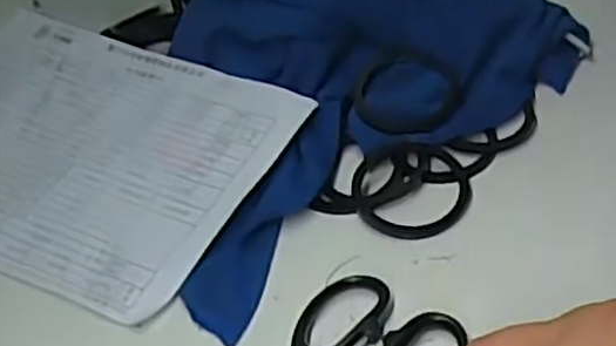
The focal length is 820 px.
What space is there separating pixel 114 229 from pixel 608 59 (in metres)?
0.284

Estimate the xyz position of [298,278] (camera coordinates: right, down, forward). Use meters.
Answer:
(-0.003, 0.047, 0.372)

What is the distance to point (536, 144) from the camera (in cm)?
41.0

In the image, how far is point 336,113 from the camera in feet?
1.418

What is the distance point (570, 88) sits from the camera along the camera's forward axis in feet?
1.435

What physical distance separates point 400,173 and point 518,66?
0.320 feet

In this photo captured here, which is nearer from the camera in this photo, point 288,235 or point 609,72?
point 288,235

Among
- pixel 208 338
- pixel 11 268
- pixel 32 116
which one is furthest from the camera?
pixel 32 116

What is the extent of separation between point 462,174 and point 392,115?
52mm

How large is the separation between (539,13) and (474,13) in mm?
44

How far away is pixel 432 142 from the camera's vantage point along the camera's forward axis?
412mm

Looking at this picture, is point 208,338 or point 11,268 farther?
point 11,268

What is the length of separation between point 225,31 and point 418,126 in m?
0.118

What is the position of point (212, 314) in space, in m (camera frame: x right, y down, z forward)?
(-0.039, 0.060, 0.362)

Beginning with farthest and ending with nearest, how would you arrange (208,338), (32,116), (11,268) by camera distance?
(32,116) > (11,268) > (208,338)

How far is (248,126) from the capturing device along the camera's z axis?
426 mm

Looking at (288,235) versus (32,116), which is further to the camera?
(32,116)

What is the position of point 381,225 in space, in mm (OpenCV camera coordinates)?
(35, 25, 381)

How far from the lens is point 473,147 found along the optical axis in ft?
1.345

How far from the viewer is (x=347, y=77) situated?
0.440m

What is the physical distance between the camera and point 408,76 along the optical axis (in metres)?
0.445

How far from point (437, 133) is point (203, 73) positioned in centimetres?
13.3

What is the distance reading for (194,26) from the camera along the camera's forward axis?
0.471 metres
